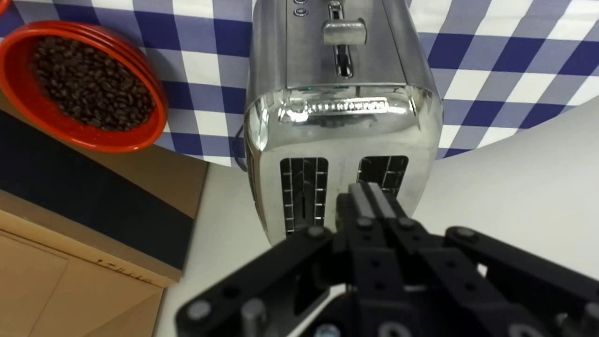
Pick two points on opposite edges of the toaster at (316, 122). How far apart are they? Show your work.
Physical span ~ 13.9 cm
Opposite edges: (244, 122), (441, 122)
Apparent span = 441 - 244 = 197 px
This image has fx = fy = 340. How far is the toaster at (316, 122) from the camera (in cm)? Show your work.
Depth = focal length * physical span / apparent span = 340 * 13.9 / 197 = 24.0 cm
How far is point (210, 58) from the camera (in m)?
0.393
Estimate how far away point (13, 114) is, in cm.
65.4
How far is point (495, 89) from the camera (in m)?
0.419
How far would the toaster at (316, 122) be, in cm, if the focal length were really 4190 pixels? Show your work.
Depth = focal length * physical span / apparent span = 4190 * 13.9 / 197 = 295.6 cm
